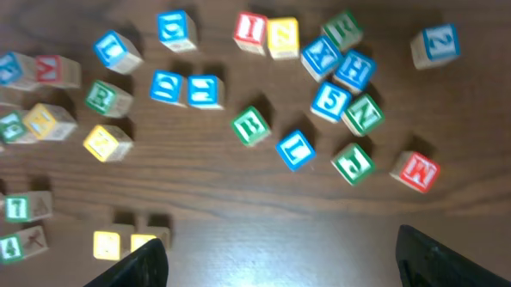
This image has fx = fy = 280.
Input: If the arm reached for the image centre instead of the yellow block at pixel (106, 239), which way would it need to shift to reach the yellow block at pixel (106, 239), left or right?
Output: Left.
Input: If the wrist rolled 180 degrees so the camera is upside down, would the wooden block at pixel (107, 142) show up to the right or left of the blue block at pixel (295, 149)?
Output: Right.
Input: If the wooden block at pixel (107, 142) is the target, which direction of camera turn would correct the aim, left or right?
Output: Left.
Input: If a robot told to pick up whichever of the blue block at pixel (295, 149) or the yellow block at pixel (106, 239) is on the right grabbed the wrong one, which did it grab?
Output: The yellow block.
